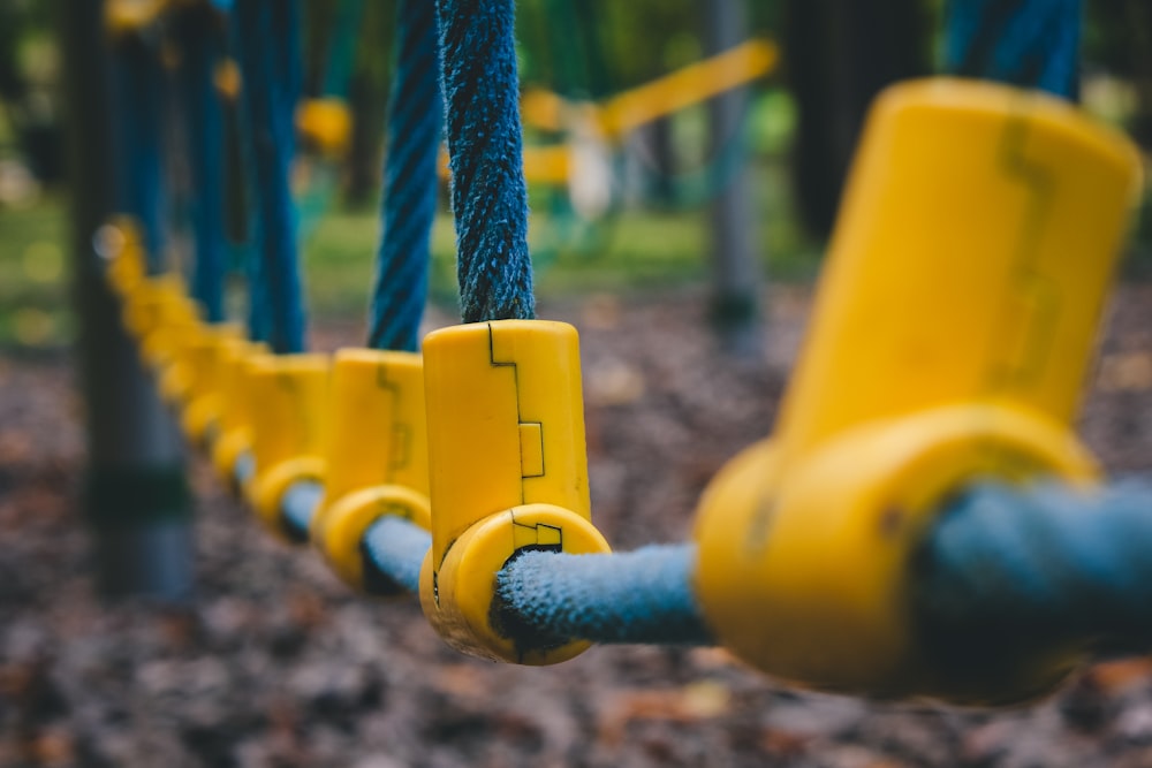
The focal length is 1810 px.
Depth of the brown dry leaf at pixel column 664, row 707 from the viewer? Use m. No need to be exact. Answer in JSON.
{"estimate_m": 1.2}
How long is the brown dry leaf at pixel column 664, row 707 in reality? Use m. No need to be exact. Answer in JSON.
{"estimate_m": 0.1}
